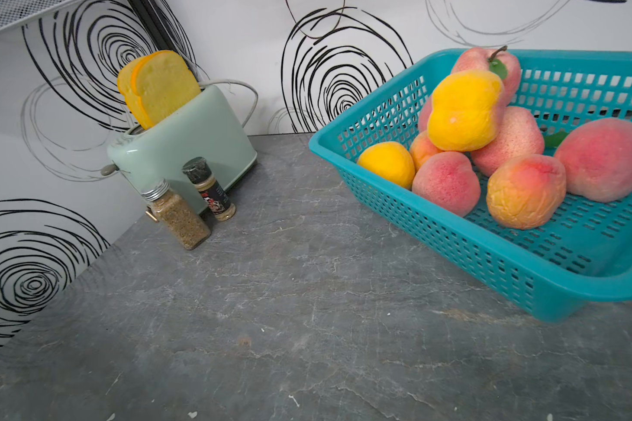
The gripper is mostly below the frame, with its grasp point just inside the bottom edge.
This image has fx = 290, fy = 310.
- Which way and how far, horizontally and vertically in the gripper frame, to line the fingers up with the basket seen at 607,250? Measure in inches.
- To line the gripper up with the basket seen at 607,250 in its own frame, it should move 10.2 inches right and 1.6 inches down.
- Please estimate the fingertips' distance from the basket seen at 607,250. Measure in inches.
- I estimate 12.5 inches.
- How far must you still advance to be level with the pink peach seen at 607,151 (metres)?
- The pink peach seen at 607,151 is 0.207 metres ahead.
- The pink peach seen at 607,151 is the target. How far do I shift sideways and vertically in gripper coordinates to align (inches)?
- The gripper should go 10.0 inches right and 1.5 inches up.
